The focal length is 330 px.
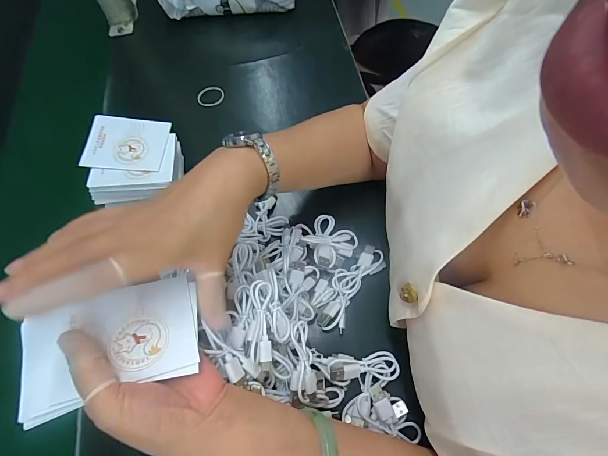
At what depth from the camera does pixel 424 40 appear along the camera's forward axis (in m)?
0.689

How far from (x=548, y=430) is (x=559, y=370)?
0.027m

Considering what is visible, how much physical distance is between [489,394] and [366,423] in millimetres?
145

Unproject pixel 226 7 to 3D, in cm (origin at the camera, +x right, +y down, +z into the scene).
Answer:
(-12.9, -36.5, 54.8)

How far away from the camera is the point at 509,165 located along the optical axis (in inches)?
7.94

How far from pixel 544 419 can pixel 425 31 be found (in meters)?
0.733

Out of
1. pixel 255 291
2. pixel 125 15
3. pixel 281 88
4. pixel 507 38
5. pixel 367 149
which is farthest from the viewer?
pixel 125 15

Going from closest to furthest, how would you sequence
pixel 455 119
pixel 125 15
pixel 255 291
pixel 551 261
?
pixel 551 261
pixel 455 119
pixel 255 291
pixel 125 15

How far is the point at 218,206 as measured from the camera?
0.236 meters

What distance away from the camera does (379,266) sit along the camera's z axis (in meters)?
0.373

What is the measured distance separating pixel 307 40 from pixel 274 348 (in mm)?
479

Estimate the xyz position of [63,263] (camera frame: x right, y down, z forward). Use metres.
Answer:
(-0.150, 0.022, 0.206)

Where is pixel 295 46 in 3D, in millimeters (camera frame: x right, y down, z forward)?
(-14, -292, 532)

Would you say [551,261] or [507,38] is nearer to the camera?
[551,261]

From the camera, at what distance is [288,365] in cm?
29.8

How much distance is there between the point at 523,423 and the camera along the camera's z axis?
0.163 m

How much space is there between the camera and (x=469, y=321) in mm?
212

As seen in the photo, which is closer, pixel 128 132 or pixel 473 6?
pixel 473 6

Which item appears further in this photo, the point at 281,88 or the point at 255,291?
the point at 281,88

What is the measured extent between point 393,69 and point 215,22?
38.7 centimetres

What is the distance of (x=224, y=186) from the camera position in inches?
9.38

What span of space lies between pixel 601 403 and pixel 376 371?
8.10 inches

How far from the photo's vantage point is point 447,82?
9.49 inches
